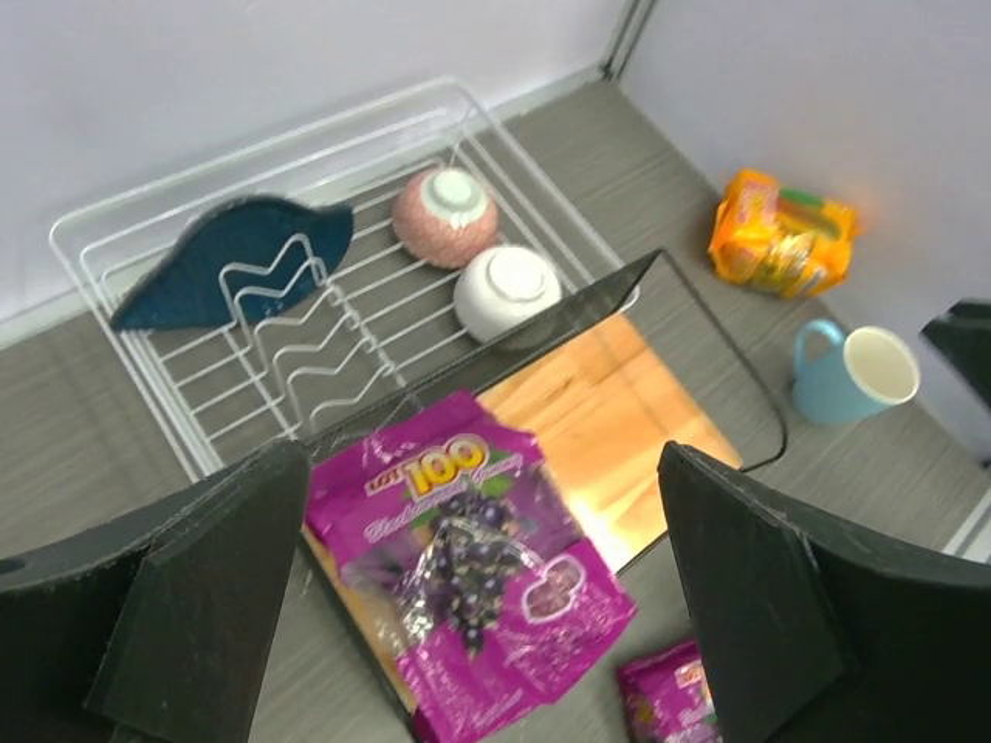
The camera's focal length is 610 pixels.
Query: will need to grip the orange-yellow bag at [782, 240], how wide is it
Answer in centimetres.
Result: About 15.1 centimetres.
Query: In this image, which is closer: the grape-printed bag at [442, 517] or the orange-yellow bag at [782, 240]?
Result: The grape-printed bag.
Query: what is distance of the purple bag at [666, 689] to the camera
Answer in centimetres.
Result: About 48.2 centimetres.
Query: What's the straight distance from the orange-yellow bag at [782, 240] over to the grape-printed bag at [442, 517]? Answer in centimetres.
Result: About 55.9 centimetres.
